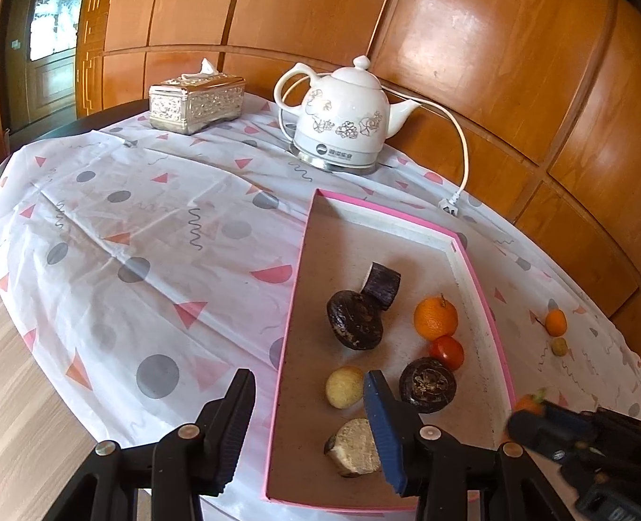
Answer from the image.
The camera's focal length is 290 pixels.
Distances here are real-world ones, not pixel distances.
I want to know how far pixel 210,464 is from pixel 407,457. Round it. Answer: Roughly 0.05 m.
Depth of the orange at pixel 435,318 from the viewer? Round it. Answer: Roughly 0.21 m.
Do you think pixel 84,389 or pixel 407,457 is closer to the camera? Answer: Pixel 407,457.
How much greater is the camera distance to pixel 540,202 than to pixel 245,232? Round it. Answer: Roughly 0.15 m.
